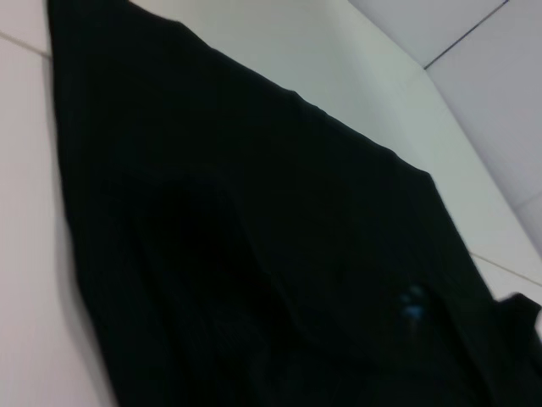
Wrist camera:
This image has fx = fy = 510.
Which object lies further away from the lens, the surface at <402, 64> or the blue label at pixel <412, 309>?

It would be the surface at <402, 64>.

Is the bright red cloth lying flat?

The cloth is black, not red.

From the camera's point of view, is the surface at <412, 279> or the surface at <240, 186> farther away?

Looks like the surface at <412, 279>.

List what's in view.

Dark cloth with a small blue mark, pale tiled surface

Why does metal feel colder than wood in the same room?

Metal conducts heat away from your skin faster than wood does.

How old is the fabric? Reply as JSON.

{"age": null, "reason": "can't tell from the photo"}

